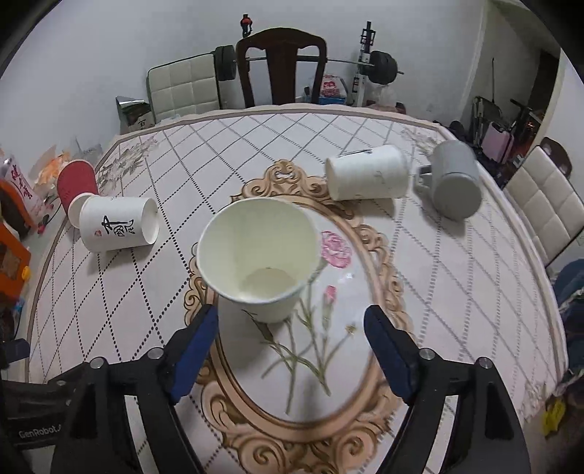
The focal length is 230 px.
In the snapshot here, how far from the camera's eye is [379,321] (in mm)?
95

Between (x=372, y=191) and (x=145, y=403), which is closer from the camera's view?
(x=145, y=403)

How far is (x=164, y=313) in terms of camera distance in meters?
0.188

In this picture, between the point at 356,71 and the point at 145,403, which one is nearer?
the point at 145,403

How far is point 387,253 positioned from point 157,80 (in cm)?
136.5

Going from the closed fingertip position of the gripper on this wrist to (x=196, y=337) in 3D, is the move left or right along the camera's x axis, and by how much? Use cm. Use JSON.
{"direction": "left", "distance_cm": 4.0}

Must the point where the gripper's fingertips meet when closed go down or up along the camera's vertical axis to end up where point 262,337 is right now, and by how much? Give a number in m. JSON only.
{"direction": "down", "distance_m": 0.041}

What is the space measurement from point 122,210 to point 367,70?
2085 mm

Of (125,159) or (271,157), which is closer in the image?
(271,157)

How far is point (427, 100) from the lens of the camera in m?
1.813

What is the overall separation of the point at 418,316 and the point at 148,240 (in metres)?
0.297

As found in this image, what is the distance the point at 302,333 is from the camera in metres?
0.183

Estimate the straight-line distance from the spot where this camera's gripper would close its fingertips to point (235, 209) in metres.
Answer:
0.075

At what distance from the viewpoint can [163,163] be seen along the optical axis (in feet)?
1.073

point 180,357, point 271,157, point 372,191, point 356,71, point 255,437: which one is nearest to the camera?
point 180,357

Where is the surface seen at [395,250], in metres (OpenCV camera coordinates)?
(0.118, 0.003, 0.231)

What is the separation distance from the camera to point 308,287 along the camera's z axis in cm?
20.7

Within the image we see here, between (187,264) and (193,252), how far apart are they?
1.5 cm

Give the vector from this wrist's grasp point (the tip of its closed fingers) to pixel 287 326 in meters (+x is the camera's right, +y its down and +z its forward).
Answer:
(-0.004, 0.032, 0.057)

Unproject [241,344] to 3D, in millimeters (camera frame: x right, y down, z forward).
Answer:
(-42, 83, 177)

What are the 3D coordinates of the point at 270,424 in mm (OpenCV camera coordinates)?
(-16, 142, 138)

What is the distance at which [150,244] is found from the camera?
0.231m

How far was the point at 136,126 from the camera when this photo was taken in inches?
27.01

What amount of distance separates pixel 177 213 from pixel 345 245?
0.685 feet

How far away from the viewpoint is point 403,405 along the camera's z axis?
5.55 inches

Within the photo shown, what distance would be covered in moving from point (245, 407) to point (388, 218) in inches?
10.03

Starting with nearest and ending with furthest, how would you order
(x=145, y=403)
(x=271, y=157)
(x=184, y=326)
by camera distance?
(x=145, y=403) < (x=184, y=326) < (x=271, y=157)
